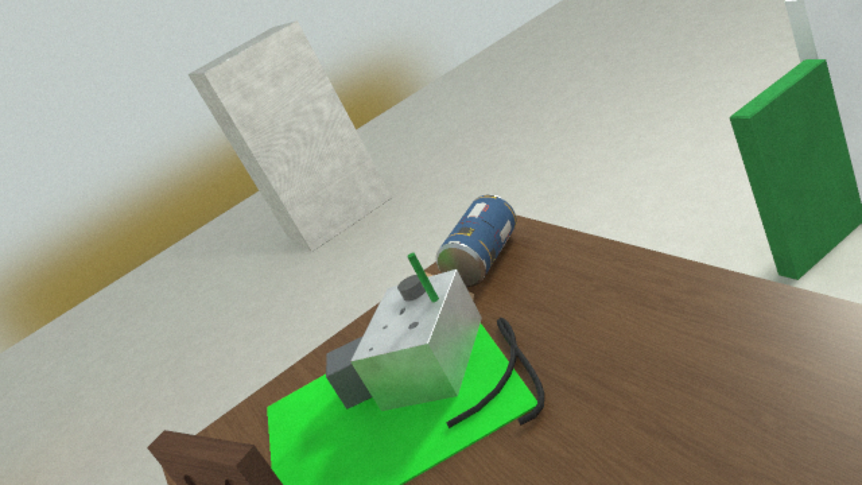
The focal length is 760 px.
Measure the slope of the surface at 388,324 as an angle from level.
0 degrees
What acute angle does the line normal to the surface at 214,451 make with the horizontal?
90 degrees
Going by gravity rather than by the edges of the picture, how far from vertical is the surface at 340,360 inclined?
89 degrees
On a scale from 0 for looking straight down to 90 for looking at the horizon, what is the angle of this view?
67 degrees
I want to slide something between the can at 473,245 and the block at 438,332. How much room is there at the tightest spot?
2.7 inches
